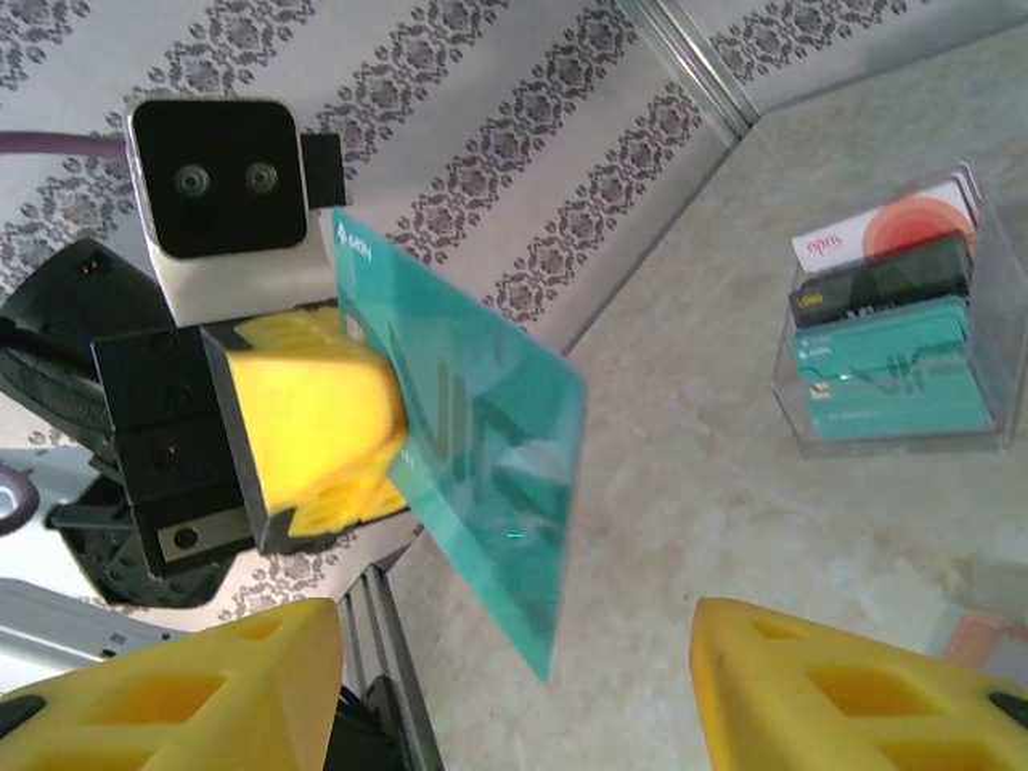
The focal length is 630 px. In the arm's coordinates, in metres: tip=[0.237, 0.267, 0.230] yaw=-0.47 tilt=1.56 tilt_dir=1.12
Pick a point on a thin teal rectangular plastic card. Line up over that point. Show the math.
Thin teal rectangular plastic card: at (468, 436)
Spot straight below the gripper: below the image
Offset right in the image ≈ 0.008 m
Offset up in the image ≈ 0.023 m
Image right, in the arm's axes = (cos(yaw), sin(yaw)) = (cos(-0.47), sin(-0.47)) = (0.892, -0.453)
Image up, in the arm's axes = (-sin(yaw), cos(yaw)) = (0.453, 0.892)
Move = offset right · image right + offset up · image up = 0.008 · (0.892, -0.453) + 0.023 · (0.453, 0.892) = (0.018, 0.017) m
Goal = tip + move = (0.237, 0.267) + (0.018, 0.017) = (0.255, 0.284) m
Distance to move = √(0.018² + 0.017²) = 0.025 m
Lined up to begin with (within 0.02 m)? 0.025 ≥ 0.02, so no
